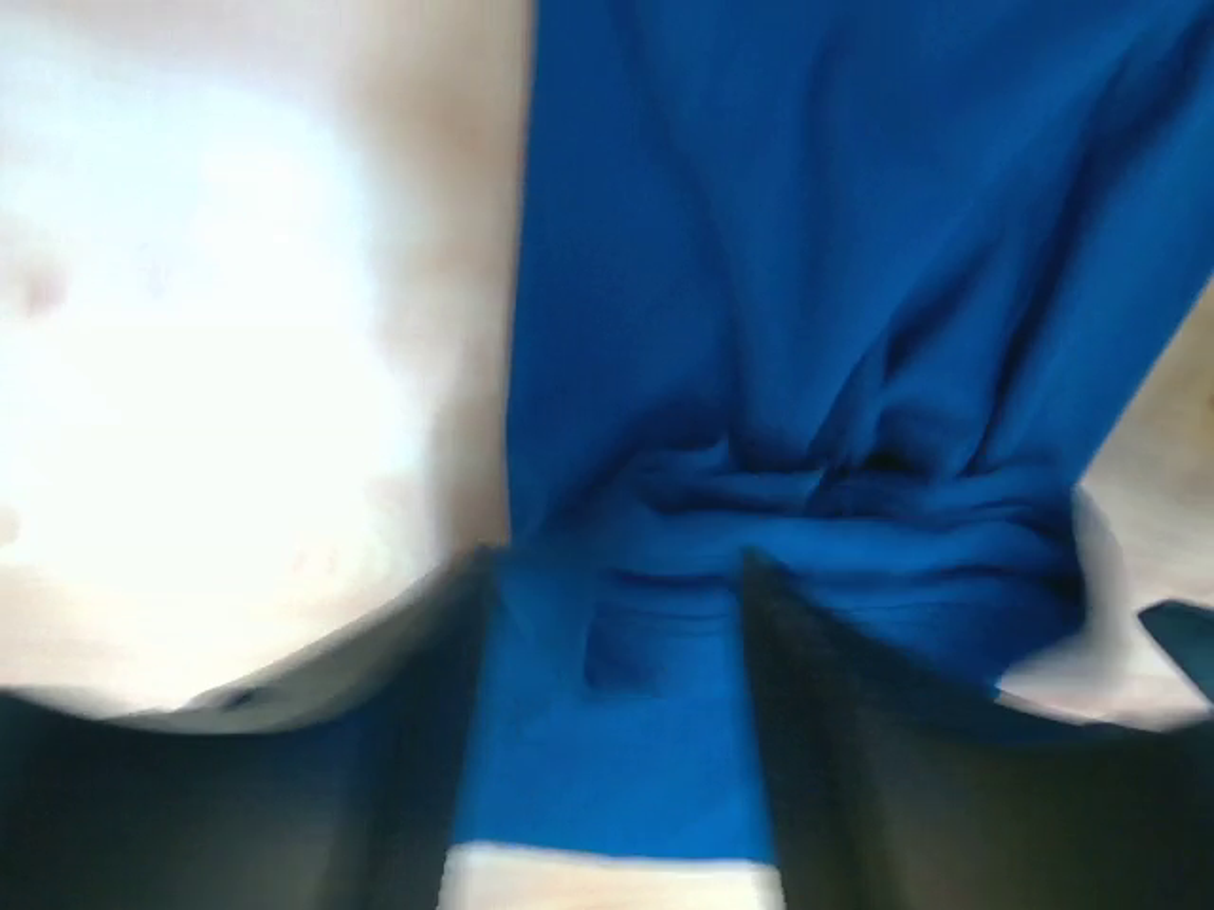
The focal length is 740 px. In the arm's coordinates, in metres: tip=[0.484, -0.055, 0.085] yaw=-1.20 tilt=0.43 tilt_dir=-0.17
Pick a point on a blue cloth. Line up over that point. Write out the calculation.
Blue cloth: pixel (865, 256)
Spot straight below the gripper: (564, 428)
Offset right in the picture ≈ 0.077 m
Offset up in the picture ≈ 0.045 m
Picture right, in the arm's axes = (cos(yaw), sin(yaw)) = (cos(-1.20), sin(-1.20)) = (0.362, -0.932)
Picture up, in the arm's axes = (-sin(yaw), cos(yaw)) = (0.932, 0.362)
Move = offset right × picture right + offset up × picture up = 0.077 × (0.362, -0.932) + 0.045 × (0.932, 0.362) = (0.070, -0.055) m
Target = tip + move = (0.484, -0.055) + (0.070, -0.055) = (0.554, -0.110) m
Distance to move = √(0.070² + (-0.055)²) = 0.089 m
Lined up before the move (within 0.02 m)? 0.089 ≥ 0.02, so no
